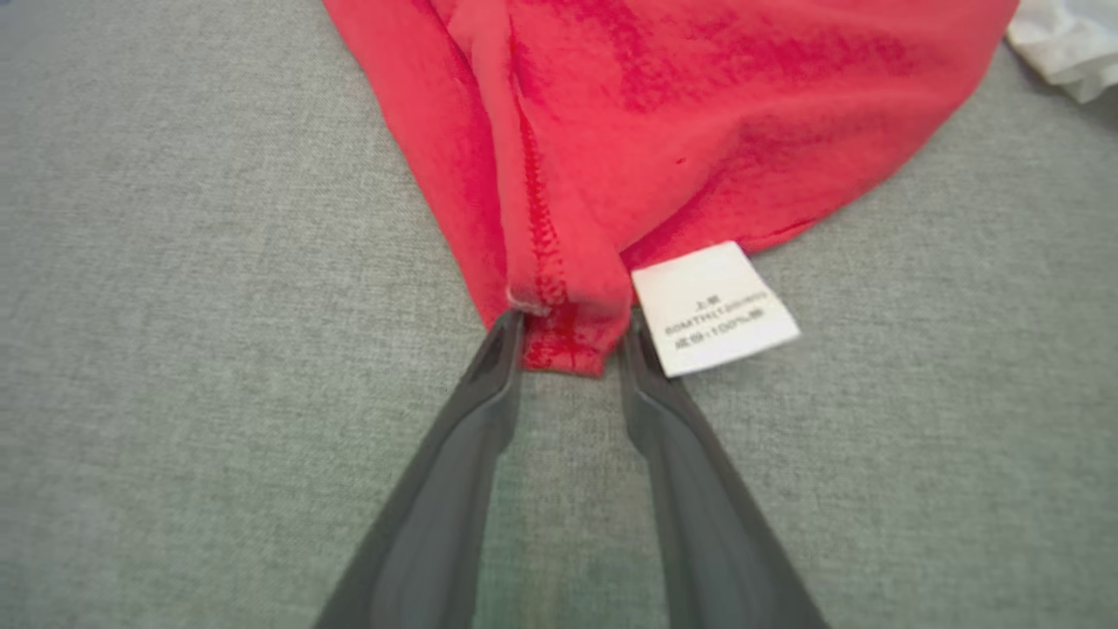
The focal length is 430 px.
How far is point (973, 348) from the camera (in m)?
0.099
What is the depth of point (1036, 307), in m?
0.102
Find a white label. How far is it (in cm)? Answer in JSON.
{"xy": [711, 306], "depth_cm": 9.4}
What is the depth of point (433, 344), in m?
0.103
